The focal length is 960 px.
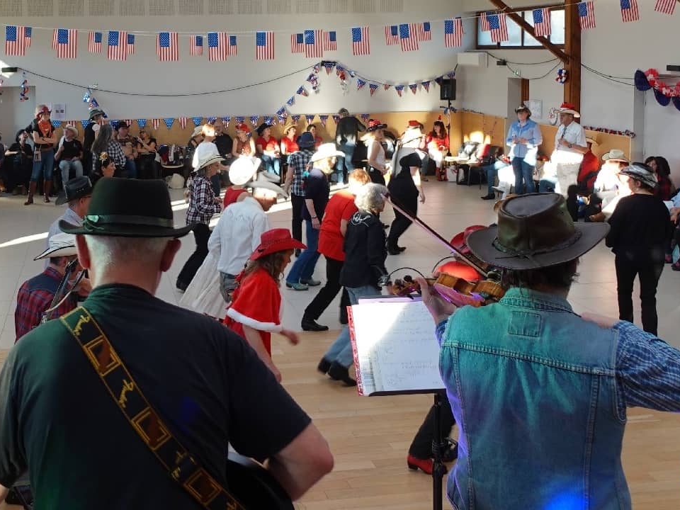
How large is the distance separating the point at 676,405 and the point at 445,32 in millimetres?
14064

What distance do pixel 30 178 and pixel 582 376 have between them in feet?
49.3

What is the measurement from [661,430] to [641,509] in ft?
3.75

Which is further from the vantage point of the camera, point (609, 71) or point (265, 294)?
point (609, 71)

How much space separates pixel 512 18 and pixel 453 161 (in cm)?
295

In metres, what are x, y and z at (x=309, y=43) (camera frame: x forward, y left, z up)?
(16.65, 0.52, 3.65)

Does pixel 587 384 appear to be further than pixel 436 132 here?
No

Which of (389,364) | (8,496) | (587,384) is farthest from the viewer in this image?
(8,496)

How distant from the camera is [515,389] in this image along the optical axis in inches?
92.1

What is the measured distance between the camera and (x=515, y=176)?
14713 mm

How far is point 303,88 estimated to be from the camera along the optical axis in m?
18.3

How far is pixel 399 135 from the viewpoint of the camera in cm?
1852

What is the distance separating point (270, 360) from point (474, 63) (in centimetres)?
1405

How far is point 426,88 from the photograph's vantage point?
61.2ft

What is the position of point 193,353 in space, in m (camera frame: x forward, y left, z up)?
(1.76, 0.27, -0.18)

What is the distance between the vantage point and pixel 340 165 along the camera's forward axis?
56.4ft

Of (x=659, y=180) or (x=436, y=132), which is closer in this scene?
(x=659, y=180)

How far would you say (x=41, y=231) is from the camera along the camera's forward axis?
12.9 metres

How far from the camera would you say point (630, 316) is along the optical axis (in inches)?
286

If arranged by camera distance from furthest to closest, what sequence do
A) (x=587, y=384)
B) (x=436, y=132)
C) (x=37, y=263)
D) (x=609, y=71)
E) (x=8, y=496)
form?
1. (x=436, y=132)
2. (x=609, y=71)
3. (x=37, y=263)
4. (x=8, y=496)
5. (x=587, y=384)

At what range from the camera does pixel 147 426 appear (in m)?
1.69

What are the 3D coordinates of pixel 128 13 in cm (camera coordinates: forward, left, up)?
(1739, 381, 435)

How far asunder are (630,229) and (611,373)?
192 inches
